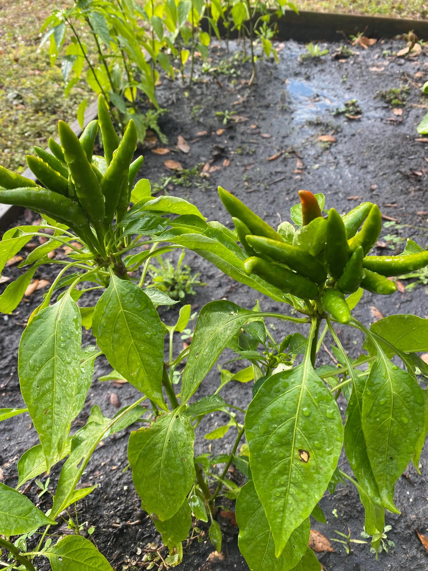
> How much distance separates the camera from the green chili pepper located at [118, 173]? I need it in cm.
It's 31.1 centimeters away.
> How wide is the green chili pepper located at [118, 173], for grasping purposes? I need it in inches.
0.5 inches, roughly.
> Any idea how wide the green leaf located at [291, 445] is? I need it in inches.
About 2.0 inches, judging by the image.
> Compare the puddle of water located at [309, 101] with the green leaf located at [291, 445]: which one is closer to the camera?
Pretty sure it's the green leaf.
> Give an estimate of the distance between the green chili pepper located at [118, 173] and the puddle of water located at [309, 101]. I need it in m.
The distance is about 0.985 meters.
